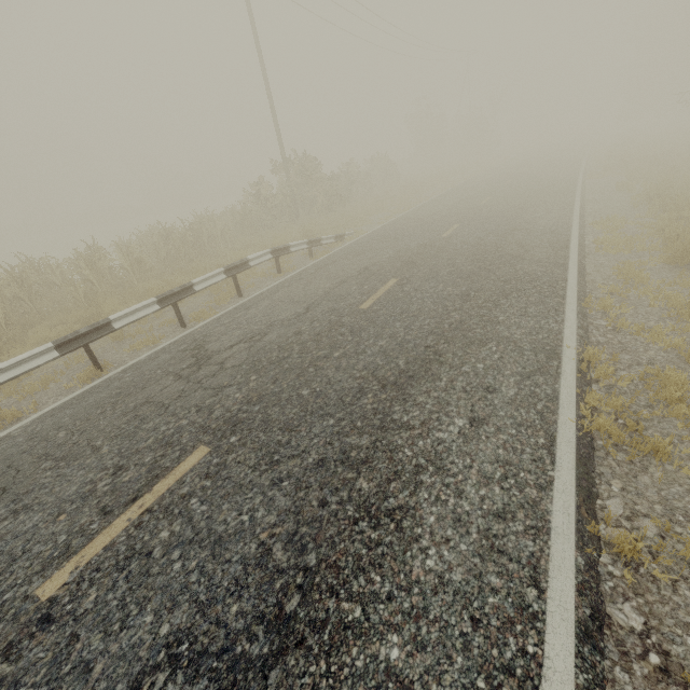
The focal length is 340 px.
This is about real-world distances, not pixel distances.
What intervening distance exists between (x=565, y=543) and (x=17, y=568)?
185 inches

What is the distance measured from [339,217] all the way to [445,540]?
58.1 feet

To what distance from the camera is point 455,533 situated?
9.39 feet

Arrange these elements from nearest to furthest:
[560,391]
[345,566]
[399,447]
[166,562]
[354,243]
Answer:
[345,566] < [166,562] < [399,447] < [560,391] < [354,243]

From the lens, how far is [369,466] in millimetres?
3551

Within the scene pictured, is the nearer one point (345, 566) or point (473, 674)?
point (473, 674)

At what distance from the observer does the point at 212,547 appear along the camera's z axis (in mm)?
3002

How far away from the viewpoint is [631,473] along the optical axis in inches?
130

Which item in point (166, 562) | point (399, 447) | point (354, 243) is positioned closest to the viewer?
point (166, 562)

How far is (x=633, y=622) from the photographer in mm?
2330

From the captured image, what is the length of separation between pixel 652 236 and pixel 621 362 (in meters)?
6.86

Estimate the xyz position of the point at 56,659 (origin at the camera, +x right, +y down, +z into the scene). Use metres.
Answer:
(-2.03, 2.22, 2.43)

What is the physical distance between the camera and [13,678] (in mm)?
2367

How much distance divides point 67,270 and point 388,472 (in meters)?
14.0

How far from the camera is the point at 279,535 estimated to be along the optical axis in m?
3.02

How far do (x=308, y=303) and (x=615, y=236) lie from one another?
8.41 meters

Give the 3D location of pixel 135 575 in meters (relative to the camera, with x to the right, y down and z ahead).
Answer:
(-1.75, 1.92, 2.88)

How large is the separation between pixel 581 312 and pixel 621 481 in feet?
11.9

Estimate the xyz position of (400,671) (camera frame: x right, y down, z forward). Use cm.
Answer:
(35, 204, 216)

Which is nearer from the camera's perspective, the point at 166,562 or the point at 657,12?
the point at 166,562

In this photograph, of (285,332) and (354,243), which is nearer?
(285,332)

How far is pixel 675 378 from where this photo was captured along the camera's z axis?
4.11 meters
